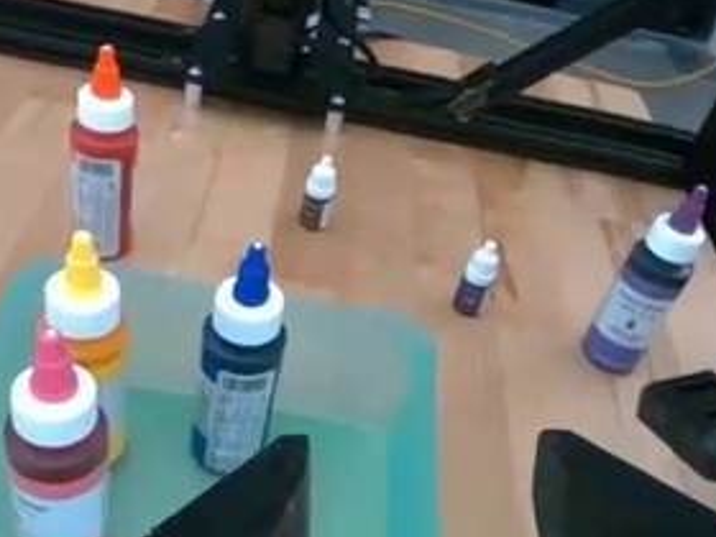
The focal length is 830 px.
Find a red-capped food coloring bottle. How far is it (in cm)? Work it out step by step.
Position in the image: (103, 118)
Opposite edges: (72, 153), (136, 153)
Size in the image = 136 - 72 = 64 px
Physical size ≈ 3.2 cm
Distance from the camera = focal length * physical size / size in the image = 830 * 3.2 / 64 = 41.5 cm
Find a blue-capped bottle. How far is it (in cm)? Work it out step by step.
Position in the image: (246, 336)
Opposite edges: (202, 355), (279, 363)
Size in the image = sqrt((279 - 202)^2 + (363 - 355)^2) = 77 px
Physical size ≈ 3.1 cm
Distance from the camera = focal length * physical size / size in the image = 830 * 3.1 / 77 = 33.4 cm
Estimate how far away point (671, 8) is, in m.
0.586
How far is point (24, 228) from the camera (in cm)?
47.9
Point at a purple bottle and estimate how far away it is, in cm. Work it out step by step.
Position in the image: (655, 272)
Opposite edges: (598, 367), (705, 190)
Size in the image = sqrt((705 - 598)^2 + (367 - 190)^2) = 207 px
Physical size ≈ 11.6 cm
Distance from the camera = focal length * physical size / size in the image = 830 * 11.6 / 207 = 46.5 cm
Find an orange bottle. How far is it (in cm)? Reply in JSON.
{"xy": [80, 287], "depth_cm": 30.6}
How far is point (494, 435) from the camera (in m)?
0.434
